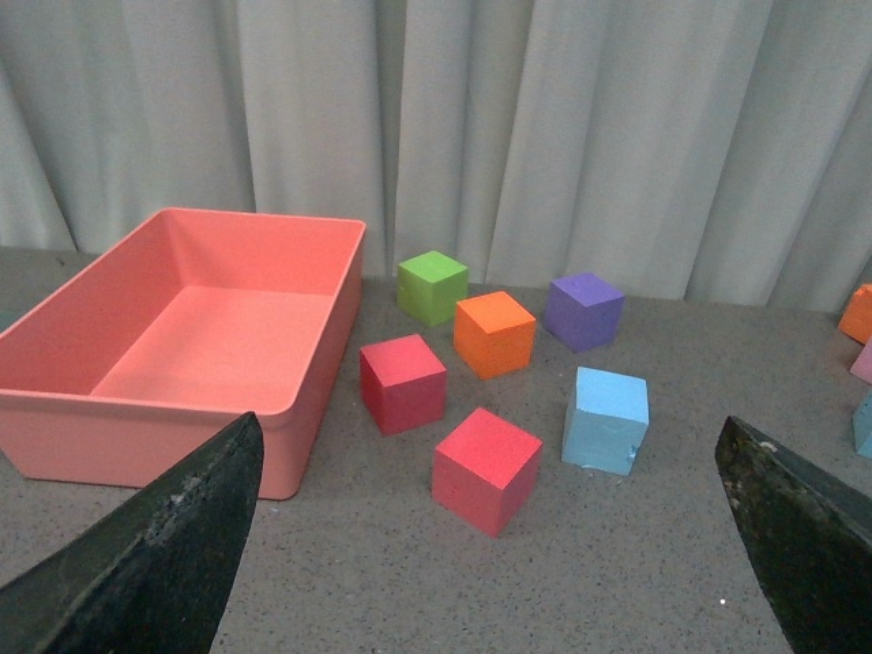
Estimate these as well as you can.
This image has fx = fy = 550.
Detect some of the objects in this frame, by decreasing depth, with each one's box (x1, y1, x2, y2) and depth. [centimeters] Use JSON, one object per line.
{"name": "orange cube", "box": [838, 283, 872, 345], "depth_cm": 66.4}
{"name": "pink plastic bin", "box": [0, 208, 365, 499], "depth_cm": 61.9}
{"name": "green cube", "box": [396, 251, 469, 327], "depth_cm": 61.1}
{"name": "pink cube", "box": [850, 339, 872, 384], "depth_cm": 60.0}
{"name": "purple cube", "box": [544, 272, 624, 352], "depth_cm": 58.5}
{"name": "orange cube", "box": [454, 292, 535, 380], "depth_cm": 53.3}
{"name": "light blue cube", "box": [853, 391, 872, 458], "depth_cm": 52.1}
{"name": "pink cube", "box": [360, 334, 447, 436], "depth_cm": 46.4}
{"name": "light blue cube", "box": [561, 367, 649, 476], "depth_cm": 43.6}
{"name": "pink cube", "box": [432, 409, 542, 538], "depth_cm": 38.7}

